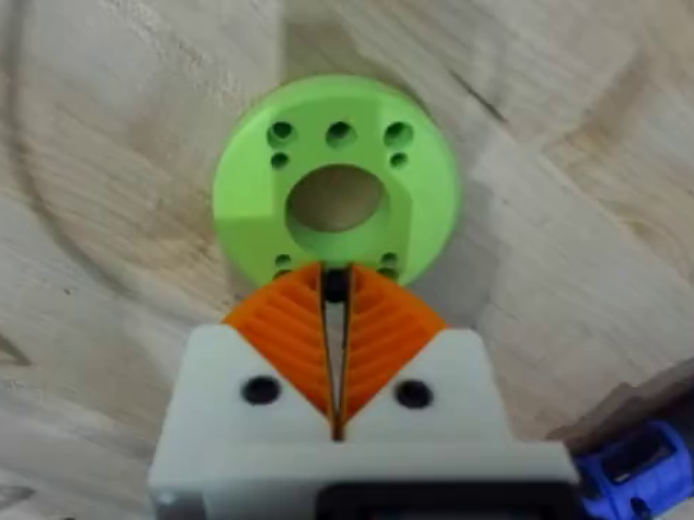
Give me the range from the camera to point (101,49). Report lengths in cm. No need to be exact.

About 17 cm

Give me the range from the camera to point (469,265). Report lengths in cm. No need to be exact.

About 23 cm

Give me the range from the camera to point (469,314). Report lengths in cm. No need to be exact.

About 25 cm

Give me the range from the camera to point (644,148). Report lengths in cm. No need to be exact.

About 21 cm

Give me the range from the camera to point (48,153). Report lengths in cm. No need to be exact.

About 19 cm

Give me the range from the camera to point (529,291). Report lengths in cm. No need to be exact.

About 24 cm

